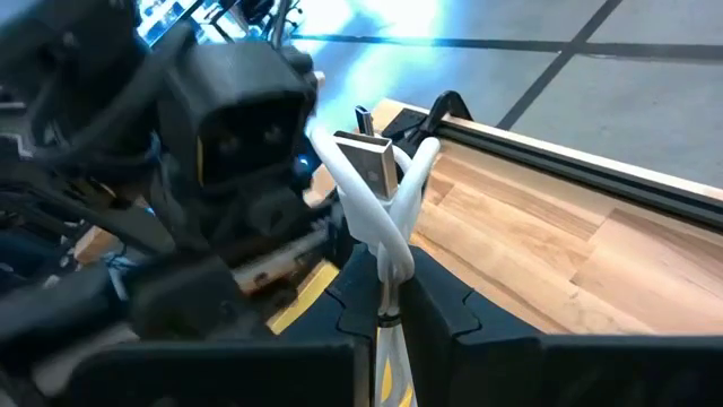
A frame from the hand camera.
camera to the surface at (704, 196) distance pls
33 cm
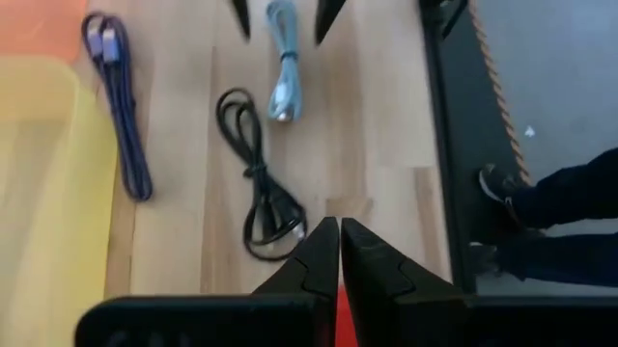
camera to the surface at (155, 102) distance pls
23 cm
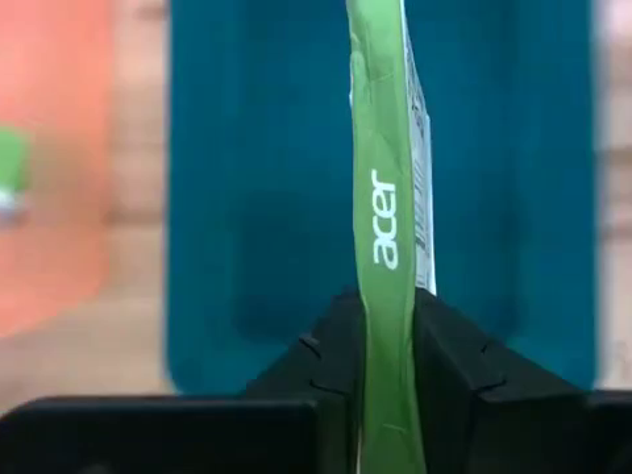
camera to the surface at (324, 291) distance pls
25 cm
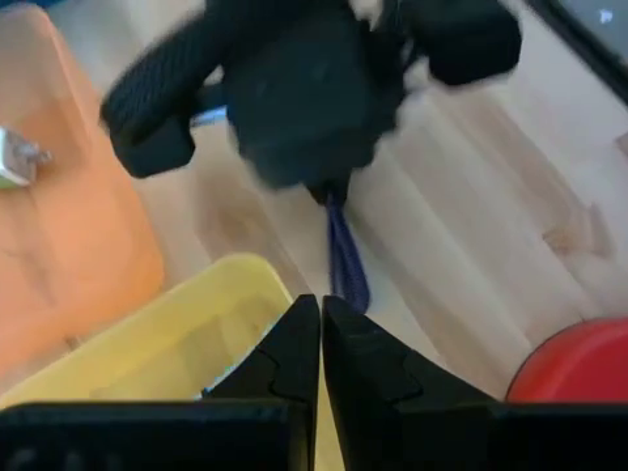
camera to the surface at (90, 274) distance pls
25 cm
